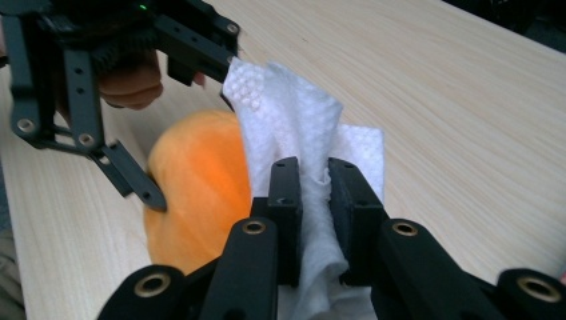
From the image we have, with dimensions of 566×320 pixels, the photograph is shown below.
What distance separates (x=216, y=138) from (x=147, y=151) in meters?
0.161

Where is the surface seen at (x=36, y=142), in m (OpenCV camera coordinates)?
(-0.109, -0.008, 0.127)

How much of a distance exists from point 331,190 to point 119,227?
18.8 cm

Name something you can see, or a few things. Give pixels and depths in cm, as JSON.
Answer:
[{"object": "white tissue", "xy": [294, 126], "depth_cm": 12.7}]

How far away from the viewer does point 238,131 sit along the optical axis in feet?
0.453

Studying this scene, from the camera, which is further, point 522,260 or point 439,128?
point 439,128

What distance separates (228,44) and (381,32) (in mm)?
298

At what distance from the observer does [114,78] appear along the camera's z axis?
178 mm

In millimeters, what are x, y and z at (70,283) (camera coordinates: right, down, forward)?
(-142, 83, 192)

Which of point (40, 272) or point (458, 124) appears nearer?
point (40, 272)

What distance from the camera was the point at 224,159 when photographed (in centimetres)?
12.2

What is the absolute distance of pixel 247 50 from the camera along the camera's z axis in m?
0.366

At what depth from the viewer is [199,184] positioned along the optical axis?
11.3cm

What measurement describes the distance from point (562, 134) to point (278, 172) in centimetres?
33.7

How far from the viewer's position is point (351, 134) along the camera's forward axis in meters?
0.148

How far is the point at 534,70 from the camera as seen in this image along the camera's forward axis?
0.348 meters

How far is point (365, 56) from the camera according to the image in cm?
36.1

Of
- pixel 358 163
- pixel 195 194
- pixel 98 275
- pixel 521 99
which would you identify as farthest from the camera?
pixel 521 99
